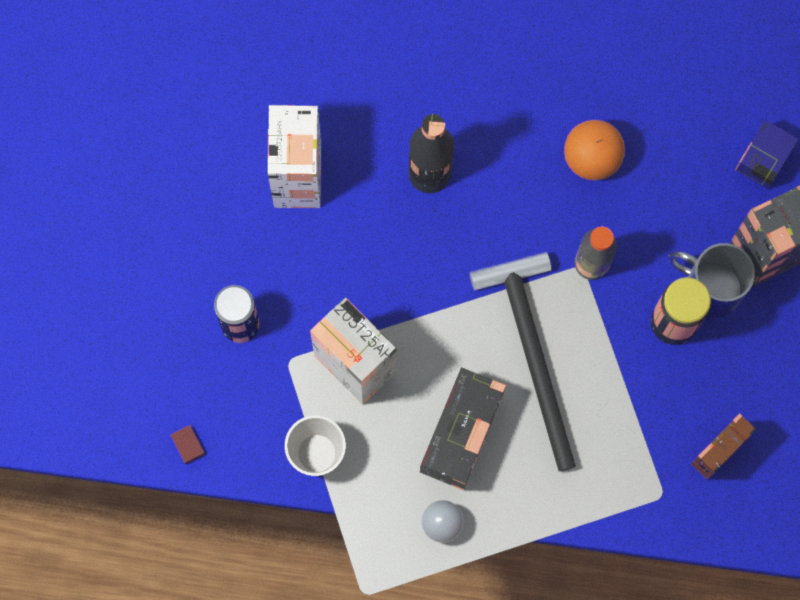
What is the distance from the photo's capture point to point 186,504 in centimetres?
360.5

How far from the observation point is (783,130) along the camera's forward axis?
3.079 metres

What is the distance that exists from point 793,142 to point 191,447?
932mm

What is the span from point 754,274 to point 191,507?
1.098m

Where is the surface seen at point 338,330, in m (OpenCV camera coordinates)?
(-0.080, 0.040, 2.876)

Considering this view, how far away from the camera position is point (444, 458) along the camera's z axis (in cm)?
294.7

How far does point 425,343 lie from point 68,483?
837 millimetres

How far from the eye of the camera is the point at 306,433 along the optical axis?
300.3 cm

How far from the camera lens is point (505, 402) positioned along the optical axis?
303.6cm

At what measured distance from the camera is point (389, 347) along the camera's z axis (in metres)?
2.871

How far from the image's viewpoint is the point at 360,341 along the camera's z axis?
2.873 m

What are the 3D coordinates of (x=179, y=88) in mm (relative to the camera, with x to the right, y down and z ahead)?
(-312, -299, 3132)

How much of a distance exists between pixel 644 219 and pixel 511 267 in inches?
8.07

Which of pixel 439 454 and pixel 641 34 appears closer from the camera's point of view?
pixel 439 454

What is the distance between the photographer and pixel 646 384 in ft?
9.989

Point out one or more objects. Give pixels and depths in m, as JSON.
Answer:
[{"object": "block", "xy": [187, 444], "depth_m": 3.006}]
